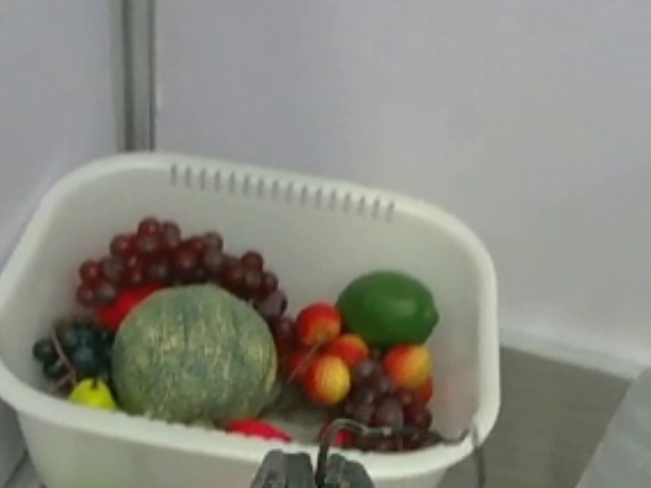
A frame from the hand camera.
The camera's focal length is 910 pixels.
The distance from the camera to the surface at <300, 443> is 67 centimeters.
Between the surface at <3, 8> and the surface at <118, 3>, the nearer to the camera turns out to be the surface at <3, 8>.
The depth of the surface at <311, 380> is 67 centimeters.
